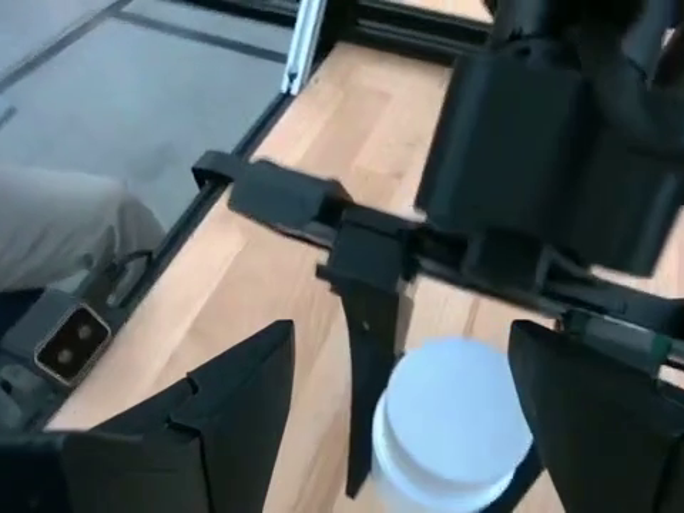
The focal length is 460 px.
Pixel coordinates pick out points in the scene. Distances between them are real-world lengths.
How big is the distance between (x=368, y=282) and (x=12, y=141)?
6.490 feet

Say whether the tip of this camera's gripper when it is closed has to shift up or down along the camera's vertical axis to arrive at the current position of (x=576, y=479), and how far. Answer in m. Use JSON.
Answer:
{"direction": "down", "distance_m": 0.019}

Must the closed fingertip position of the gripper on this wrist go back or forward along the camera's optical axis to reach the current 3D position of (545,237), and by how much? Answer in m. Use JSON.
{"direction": "back", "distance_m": 0.022}

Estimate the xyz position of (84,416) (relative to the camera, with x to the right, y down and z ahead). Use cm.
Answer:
(-16.2, 10.1, 29.4)

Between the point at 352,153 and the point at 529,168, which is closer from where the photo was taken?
the point at 529,168

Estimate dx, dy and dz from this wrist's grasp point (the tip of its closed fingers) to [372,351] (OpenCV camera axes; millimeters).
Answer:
(-4, 11, 39)

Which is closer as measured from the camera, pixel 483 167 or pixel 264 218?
pixel 483 167

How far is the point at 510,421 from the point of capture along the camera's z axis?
107 mm

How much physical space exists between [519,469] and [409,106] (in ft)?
1.29

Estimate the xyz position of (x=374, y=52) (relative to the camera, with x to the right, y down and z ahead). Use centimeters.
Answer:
(3.6, -23.0, 51.9)

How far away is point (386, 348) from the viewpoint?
0.15 m

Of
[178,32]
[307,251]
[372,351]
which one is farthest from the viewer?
[178,32]

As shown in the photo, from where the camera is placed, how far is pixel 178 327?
1.081 feet

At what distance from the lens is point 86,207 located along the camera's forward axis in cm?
73.3

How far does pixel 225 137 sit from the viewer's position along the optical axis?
1.67 m

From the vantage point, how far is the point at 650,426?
2.35 inches

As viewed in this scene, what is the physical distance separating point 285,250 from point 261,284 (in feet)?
0.11

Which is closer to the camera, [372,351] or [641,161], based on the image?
[641,161]

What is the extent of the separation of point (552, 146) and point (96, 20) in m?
2.61

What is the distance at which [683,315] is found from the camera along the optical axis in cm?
13.3

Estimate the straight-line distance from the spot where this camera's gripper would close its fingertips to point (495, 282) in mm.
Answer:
40

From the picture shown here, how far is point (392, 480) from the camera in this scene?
0.11 meters

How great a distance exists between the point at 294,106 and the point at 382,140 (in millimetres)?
101

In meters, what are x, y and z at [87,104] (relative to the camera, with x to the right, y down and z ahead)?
(-0.976, -0.582, 1.795)

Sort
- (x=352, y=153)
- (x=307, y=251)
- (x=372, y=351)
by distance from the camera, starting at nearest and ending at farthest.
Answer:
(x=372, y=351), (x=307, y=251), (x=352, y=153)

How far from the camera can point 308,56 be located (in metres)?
0.48

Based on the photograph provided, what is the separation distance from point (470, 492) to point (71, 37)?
253.9 centimetres
